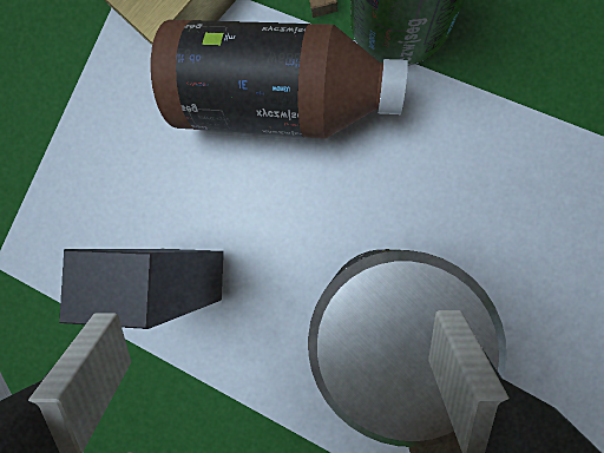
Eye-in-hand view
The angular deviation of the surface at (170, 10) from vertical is 90 deg.
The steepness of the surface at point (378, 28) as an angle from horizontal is 90 deg.
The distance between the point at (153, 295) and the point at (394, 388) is 11.0 cm.
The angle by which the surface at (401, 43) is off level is 90 deg.
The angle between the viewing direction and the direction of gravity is 8 deg.
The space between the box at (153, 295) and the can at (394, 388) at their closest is 7.2 cm.
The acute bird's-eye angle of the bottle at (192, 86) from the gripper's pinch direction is 7 deg.
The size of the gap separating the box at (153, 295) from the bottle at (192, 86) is 7.5 cm.
